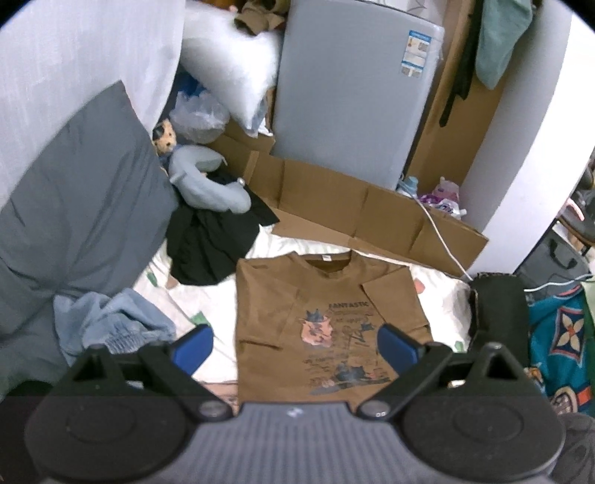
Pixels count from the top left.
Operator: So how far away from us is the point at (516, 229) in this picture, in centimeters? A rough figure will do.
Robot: The point at (516, 229) sits about 66 cm away.
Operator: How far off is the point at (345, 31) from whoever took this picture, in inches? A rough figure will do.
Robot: Estimated at 21 in.
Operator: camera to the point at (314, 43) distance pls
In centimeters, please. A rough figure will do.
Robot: It's 57 cm away.
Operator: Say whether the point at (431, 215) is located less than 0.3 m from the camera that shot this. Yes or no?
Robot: No.
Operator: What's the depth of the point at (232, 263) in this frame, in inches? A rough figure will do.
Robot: About 29 in.
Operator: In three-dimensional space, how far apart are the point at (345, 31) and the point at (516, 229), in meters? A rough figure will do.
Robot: Roughly 0.77 m.
